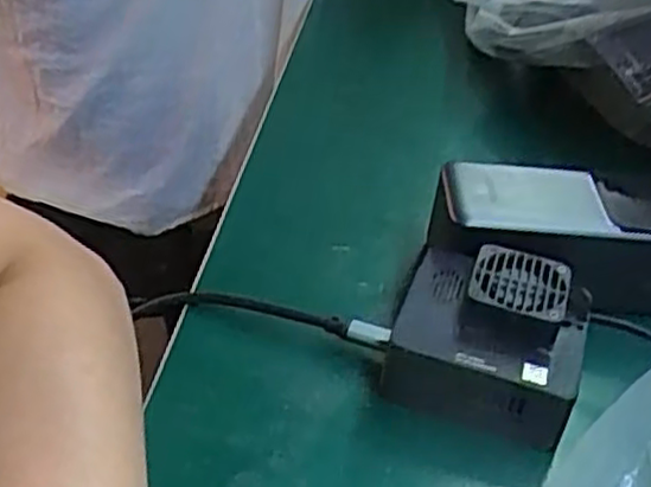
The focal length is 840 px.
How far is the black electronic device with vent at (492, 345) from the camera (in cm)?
36.2
